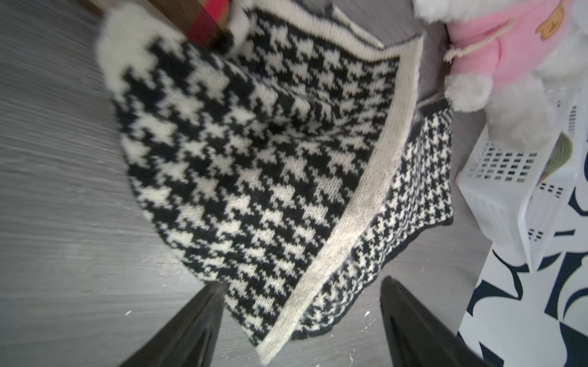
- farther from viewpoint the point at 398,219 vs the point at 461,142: the point at 461,142
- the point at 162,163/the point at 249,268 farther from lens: the point at 249,268
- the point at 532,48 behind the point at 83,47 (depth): 0.129 meters
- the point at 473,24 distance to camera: 0.238 meters
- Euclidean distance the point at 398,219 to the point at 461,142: 0.231 meters
